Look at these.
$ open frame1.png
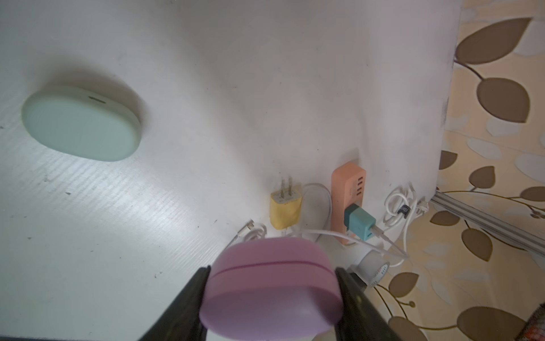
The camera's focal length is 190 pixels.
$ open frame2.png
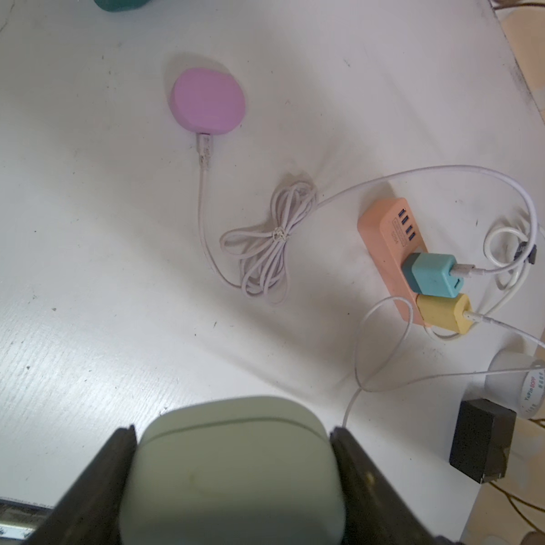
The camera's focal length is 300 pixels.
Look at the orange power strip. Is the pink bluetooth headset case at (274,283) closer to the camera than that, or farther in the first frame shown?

Closer.

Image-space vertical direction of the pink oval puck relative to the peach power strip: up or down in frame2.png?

Up.

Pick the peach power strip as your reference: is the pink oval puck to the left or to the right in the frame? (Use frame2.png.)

Left.

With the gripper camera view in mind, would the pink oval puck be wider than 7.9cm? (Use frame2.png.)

No.

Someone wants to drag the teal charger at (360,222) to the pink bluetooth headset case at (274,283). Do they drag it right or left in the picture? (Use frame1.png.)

Left.

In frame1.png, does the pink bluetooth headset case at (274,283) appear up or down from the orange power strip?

Down.

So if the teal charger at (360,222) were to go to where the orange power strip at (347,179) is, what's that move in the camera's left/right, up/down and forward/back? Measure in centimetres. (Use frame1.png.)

Left by 2.3cm, then up by 6.5cm, then back by 0.8cm.

